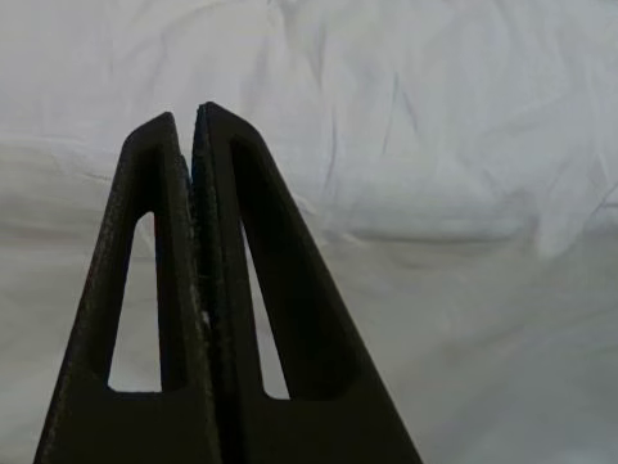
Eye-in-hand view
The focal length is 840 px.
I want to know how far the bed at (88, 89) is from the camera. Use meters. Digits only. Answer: 0.402
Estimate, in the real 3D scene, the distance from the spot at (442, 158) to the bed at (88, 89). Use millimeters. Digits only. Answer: 176
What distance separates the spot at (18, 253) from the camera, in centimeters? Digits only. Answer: 40.4
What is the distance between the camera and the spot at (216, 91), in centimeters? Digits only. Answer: 42.0
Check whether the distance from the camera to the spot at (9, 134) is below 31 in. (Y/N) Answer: Y
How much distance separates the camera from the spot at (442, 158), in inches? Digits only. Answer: 16.9
